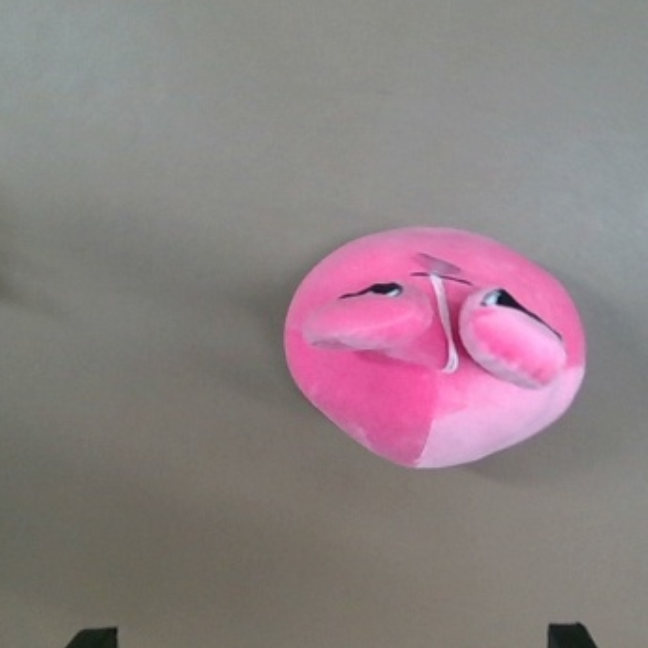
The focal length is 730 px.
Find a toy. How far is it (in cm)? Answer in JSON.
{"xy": [434, 342], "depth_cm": 37.7}
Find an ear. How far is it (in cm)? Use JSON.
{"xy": [509, 340], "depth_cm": 34.2}
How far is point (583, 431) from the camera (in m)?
0.53
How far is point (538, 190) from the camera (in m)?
0.51
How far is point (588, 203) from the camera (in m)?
0.50
